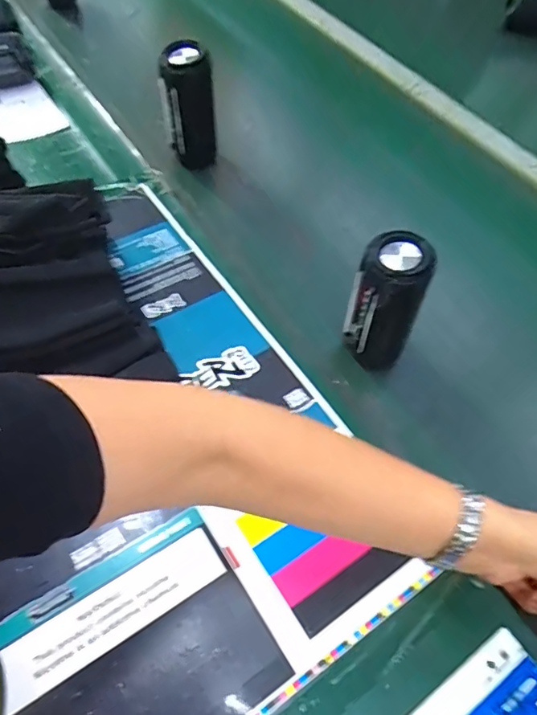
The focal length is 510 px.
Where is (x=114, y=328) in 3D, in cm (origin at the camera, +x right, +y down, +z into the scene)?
(-14.9, -2.8, 49.6)

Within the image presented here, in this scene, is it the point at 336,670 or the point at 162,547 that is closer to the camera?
the point at 336,670

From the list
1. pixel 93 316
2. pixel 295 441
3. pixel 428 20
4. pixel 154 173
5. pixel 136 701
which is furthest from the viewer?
pixel 428 20

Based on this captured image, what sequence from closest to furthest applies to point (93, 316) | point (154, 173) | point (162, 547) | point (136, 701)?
point (136, 701), point (162, 547), point (93, 316), point (154, 173)

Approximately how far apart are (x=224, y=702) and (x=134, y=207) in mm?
524

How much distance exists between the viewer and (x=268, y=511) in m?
0.322

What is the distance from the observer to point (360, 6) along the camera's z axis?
1.316 metres

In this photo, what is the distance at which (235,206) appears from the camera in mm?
701

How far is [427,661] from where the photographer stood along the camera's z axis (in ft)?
1.253

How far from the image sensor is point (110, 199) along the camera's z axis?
2.096ft

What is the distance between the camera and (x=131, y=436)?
242 millimetres

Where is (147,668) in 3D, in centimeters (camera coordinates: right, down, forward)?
(-8.6, 22.1, 36.3)

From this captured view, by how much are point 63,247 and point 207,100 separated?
288 mm

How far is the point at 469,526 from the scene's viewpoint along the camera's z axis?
33.7 cm

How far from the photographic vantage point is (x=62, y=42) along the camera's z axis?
76.7cm

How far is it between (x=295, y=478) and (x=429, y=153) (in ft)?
1.940

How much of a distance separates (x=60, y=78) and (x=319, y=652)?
0.825 metres

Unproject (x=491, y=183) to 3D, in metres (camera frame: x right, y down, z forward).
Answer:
(0.309, -0.241, 0.707)

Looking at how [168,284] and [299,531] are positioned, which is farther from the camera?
[168,284]

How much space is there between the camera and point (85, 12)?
2.790 feet

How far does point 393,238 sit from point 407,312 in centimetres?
7.2

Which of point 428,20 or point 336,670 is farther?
point 428,20

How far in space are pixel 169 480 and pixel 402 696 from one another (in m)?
0.251
